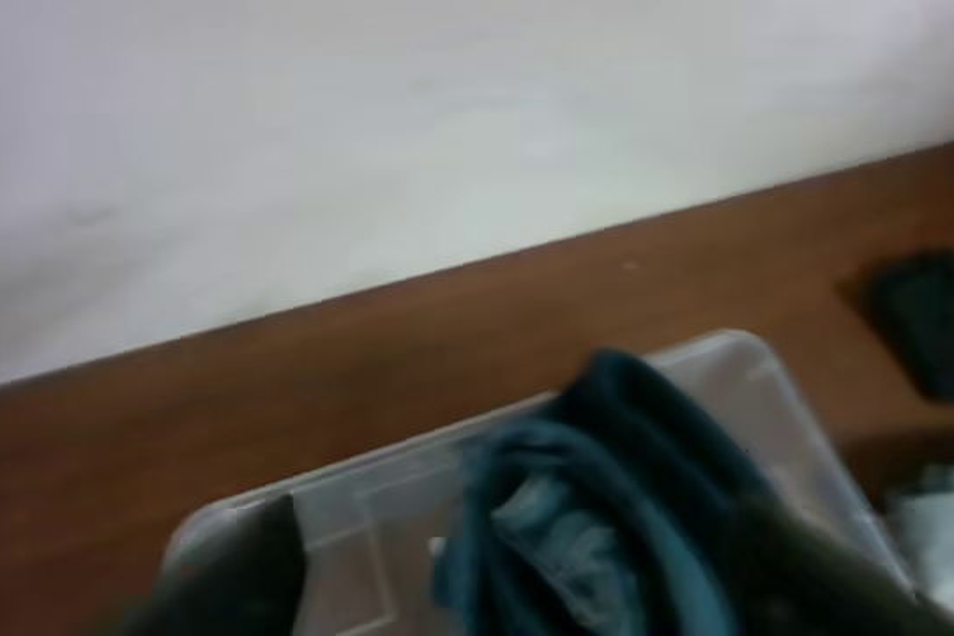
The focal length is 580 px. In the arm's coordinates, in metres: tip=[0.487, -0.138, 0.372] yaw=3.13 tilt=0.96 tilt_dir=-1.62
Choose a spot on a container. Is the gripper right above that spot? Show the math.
Container: pixel (396, 476)
Spot straight below the gripper: (489, 592)
Error right in the picture ≈ -0.059 m
Error up in the picture ≈ 0.069 m
Picture right, in the arm's axes = (cos(yaw), sin(yaw)) = (cos(3.13), sin(3.13)) = (-1.000, 0.012)
Picture up, in the arm's axes = (-sin(yaw), cos(yaw)) = (-0.012, -1.000)
Move = error right × picture right + error up × picture up = -0.059 × (-1.000, 0.012) + 0.069 × (-0.012, -1.000) = (0.058, -0.070) m
New position = tip + move = (0.487, -0.138) + (0.058, -0.070) = (0.545, -0.208) m
Length of the move = √(0.058² + (-0.070)²) = 0.091 m
Lined up (within 0.02 m)? 0.091 ≥ 0.02, so no
